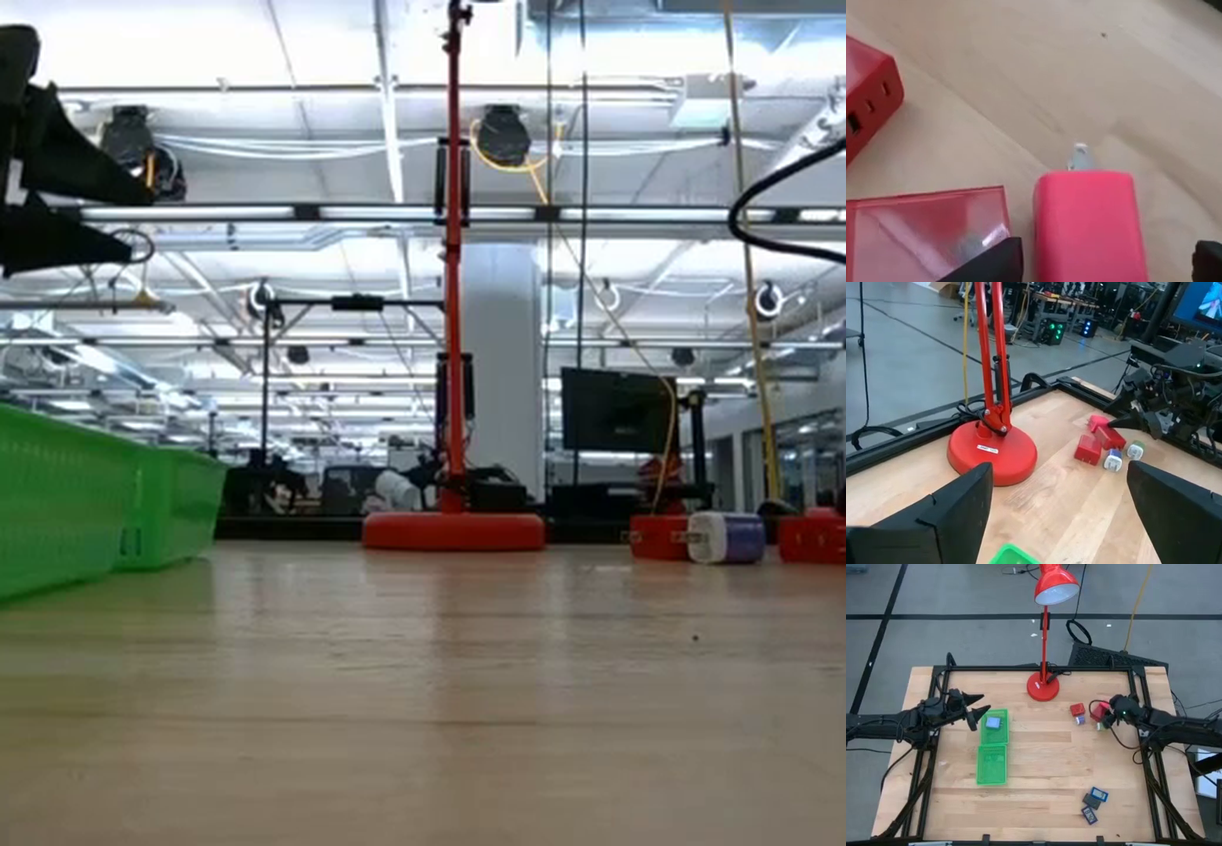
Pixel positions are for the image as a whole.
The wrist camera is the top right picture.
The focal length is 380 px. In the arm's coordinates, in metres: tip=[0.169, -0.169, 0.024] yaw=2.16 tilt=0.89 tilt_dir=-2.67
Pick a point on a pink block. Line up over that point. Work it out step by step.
Pink block: pixel (1085, 244)
Going straight down, the gripper lands at: (1105, 252)
Gap right in the picture ≈ -0.006 m
Gap up in the picture ≈ 0.003 m
Picture right, in the arm's axes = (cos(yaw), sin(yaw)) = (cos(2.16), sin(2.16)) = (-0.556, 0.831)
Picture up, in the arm's axes = (-sin(yaw), cos(yaw)) = (-0.831, -0.556)
Move = gap right × picture right + gap up × picture up = -0.006 × (-0.556, 0.831) + 0.003 × (-0.831, -0.556) = (0.001, -0.007) m
Goal = tip + move = (0.169, -0.169) + (0.001, -0.007) = (0.170, -0.176) m
Length of the move = √(0.001² + (-0.007)²) = 0.007 m
Lined up before moving (within 0.02 m)? 0.007 < 0.02, so yes
